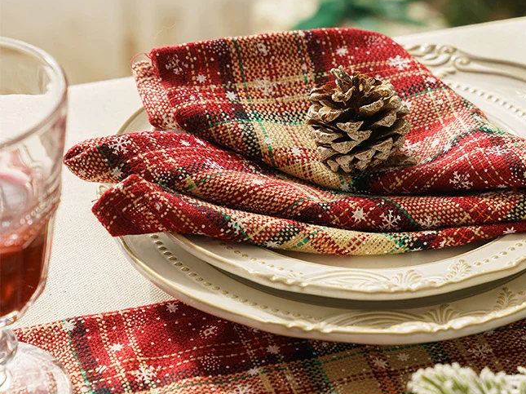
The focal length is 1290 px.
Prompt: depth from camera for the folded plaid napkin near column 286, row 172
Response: Somewhere near 0.665 m.

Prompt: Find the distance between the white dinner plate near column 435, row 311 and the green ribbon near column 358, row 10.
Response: Close to 0.862 m.

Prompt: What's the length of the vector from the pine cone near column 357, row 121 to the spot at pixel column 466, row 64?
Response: About 0.119 m apart.

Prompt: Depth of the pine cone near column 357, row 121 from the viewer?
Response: Around 0.654 m.

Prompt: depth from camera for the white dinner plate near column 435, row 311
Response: About 0.608 m.

